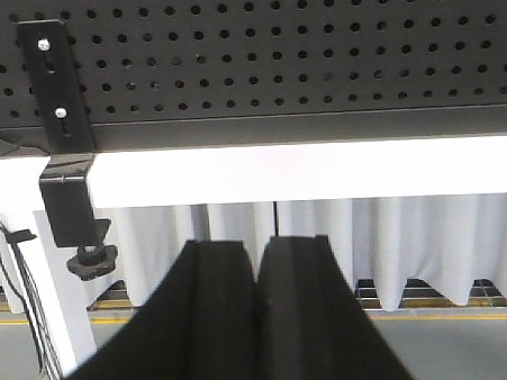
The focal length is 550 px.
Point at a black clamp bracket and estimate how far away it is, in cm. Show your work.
Position in the image: (77, 227)
Edges: (36, 22), (90, 278)
Apparent size = √((90 − 36)² + (278 − 22)²) = 262 px
Physical size ≈ 18.2 cm
Depth = focal length × physical size / apparent size = 550 × 18.2 / 262 = 38.2 cm
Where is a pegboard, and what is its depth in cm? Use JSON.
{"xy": [226, 7], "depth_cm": 33.9}
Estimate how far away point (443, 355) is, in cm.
125.4
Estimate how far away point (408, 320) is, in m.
1.349
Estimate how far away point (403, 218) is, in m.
1.249
